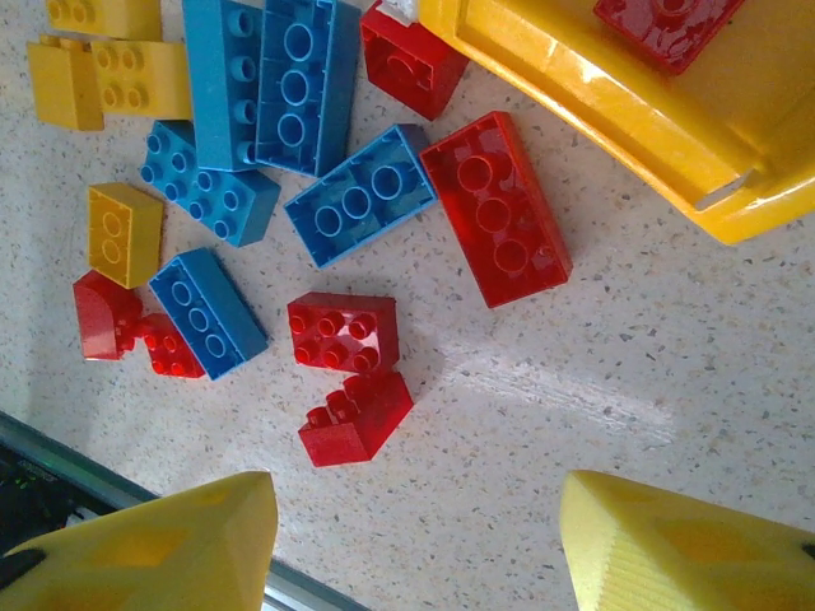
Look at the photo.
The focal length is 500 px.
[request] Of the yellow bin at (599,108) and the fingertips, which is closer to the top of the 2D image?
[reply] the yellow bin at (599,108)
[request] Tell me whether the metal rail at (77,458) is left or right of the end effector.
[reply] left
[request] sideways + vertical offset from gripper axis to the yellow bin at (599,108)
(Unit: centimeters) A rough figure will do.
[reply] 5 cm to the right, then 6 cm up
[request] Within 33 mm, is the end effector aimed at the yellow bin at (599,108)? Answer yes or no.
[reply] no
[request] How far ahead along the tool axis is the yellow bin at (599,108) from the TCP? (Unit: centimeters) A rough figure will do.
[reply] about 8 cm
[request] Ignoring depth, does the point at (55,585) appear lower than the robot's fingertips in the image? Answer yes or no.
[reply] yes
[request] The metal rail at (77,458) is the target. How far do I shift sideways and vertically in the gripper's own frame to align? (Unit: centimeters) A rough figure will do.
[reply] 28 cm to the left, then 22 cm down
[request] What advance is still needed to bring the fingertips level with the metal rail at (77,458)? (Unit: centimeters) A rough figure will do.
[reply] about 24 cm
